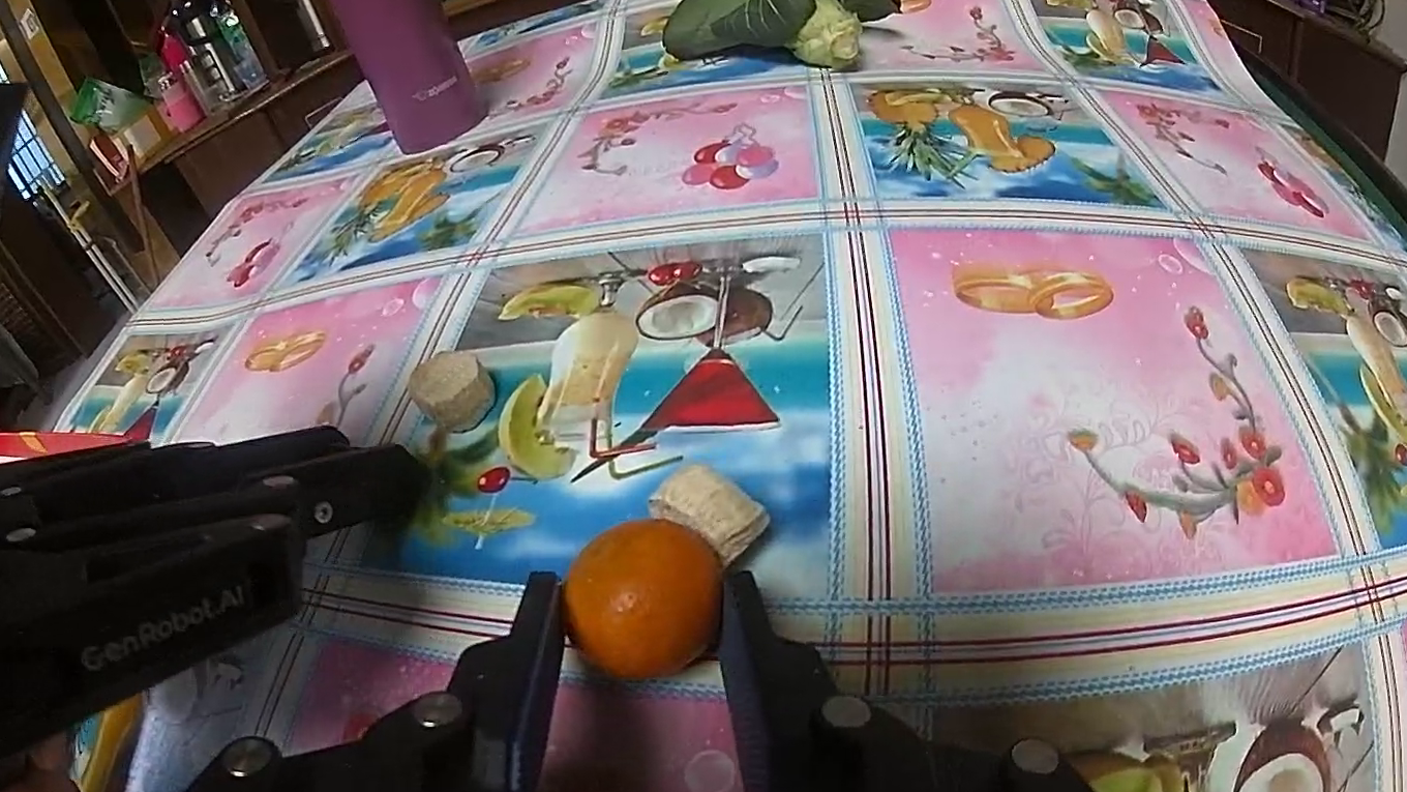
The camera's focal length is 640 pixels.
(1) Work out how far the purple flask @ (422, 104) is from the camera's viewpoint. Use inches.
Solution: ~13 in
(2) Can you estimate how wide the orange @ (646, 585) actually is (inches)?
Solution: ~1 in
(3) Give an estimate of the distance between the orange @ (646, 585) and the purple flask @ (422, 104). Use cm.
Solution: ~35 cm
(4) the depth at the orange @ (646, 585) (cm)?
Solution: ~11 cm
